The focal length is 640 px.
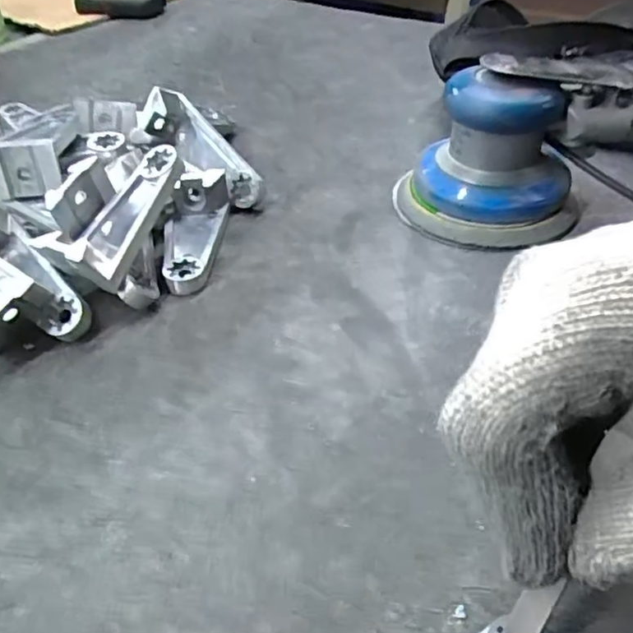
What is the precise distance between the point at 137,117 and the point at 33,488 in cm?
30.7

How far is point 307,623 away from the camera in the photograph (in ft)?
0.734

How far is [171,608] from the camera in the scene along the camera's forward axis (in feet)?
0.750

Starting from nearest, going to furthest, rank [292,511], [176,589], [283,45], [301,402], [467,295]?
[176,589] < [292,511] < [301,402] < [467,295] < [283,45]

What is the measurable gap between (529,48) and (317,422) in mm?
359

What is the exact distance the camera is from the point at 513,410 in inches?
6.19

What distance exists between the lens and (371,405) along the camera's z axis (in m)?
0.304

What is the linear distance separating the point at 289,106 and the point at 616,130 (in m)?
0.294

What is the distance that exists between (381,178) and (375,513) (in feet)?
0.958

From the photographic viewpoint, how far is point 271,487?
0.269 metres

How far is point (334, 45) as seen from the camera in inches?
28.74

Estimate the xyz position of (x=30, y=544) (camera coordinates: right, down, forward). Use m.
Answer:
(-0.115, 0.092, 0.251)

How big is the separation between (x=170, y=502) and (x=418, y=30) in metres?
0.628

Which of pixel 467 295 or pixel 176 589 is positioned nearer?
pixel 176 589

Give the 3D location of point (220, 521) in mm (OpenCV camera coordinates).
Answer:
(-39, 84, 256)

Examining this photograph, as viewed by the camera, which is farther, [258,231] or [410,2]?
[410,2]

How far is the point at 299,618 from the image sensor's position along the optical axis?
0.738ft

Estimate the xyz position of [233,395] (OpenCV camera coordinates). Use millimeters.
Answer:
(-41, 39, 310)

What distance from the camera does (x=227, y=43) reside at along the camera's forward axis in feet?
2.350

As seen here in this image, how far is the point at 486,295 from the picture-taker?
1.206 feet

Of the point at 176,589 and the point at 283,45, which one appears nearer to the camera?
the point at 176,589

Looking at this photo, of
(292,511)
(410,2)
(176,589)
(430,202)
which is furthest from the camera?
(410,2)

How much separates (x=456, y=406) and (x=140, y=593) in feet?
0.478
